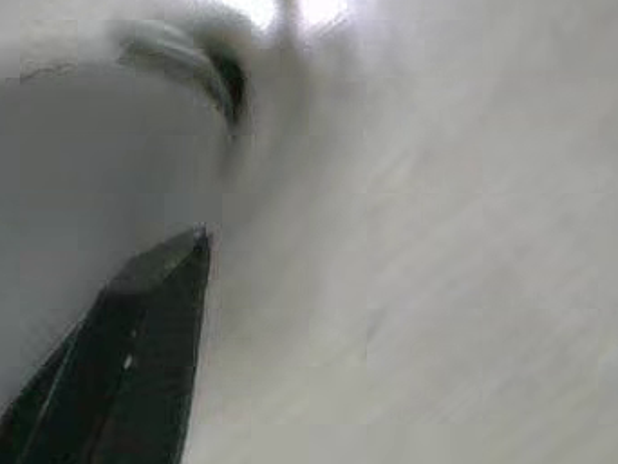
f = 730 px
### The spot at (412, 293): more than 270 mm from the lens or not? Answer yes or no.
Yes

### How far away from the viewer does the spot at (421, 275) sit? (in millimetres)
624

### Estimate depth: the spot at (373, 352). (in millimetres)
634

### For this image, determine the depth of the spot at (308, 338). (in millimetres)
622

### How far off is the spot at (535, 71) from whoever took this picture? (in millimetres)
567

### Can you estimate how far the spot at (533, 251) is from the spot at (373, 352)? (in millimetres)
163

